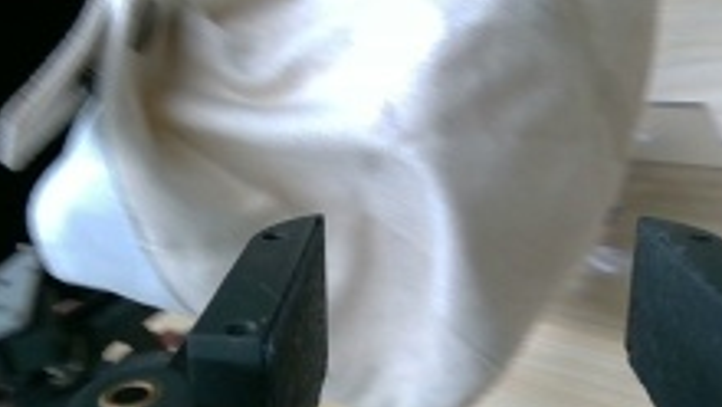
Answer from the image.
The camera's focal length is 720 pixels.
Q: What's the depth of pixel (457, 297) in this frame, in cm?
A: 18.2 cm
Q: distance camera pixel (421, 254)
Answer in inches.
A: 7.2 in
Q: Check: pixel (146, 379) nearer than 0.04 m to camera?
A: no
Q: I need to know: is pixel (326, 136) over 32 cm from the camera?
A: no
